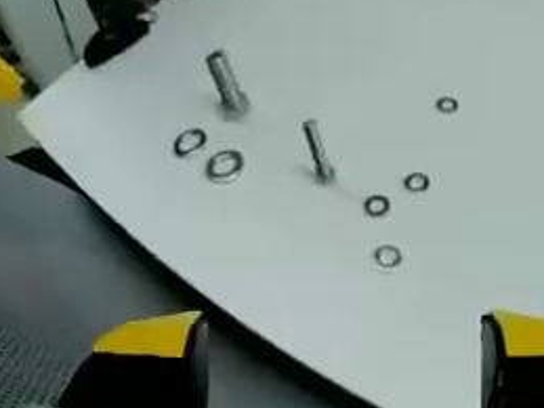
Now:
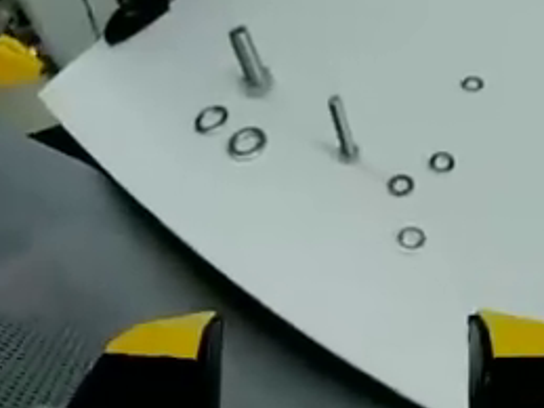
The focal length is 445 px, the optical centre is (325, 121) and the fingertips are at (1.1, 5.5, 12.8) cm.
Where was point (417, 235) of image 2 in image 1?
[393, 253]
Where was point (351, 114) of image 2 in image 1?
[327, 137]
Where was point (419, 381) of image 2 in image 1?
[401, 398]
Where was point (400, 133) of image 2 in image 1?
[376, 155]
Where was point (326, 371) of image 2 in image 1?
[308, 388]
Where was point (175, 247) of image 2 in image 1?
[156, 270]
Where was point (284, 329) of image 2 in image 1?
[265, 349]
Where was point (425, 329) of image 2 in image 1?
[405, 348]
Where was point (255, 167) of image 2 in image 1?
[233, 189]
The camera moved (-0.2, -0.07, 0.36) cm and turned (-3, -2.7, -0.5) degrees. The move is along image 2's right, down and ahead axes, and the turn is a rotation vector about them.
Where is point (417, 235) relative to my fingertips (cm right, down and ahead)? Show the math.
Same point in image 1: (393, 253)
Lens distortion: small
Without the rotation = (393, 253) rotated by (3, 2.7, 0.5) degrees = (412, 230)
Shift in x = 412 - 417 = -5 px, too small to triangulate
Depth by eye ≈ 28.8 cm
Right of the camera ≈ 6.2 cm
Down from the camera ≈ 7.7 cm
From the fingertips = (right, down, depth) - fingertips = (6.2, 7.7, 28.8) - (1.1, 5.5, 12.8) = (5.1, 2.2, 16.0) cm
Between the fingers? no
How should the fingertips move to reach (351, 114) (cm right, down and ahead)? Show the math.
Same point in image 1: (327, 137)
Lens distortion: small
Without the rotation = (327, 137) rotated by (3, 2.7, 0.5) degrees = (348, 114)
Shift in x = 348 - 351 = -3 px, too small to triangulate
Depth by eye ≈ 38.4 cm
Right of the camera = (x - centre x) × depth / focal length = (351 - 325) × 38.4 / 445 = 2.2 cm
Down from the camera = (y - centre y) × depth / focal length = (114 - 121) × 38.4 / 445 = -0.6 cm
From the fingertips = (right, down, depth) - fingertips = (2.2, -0.6, 38.4) - (1.1, 5.5, 12.8) = (1.1, -6.1, 25.6) cm
Between the fingers? no
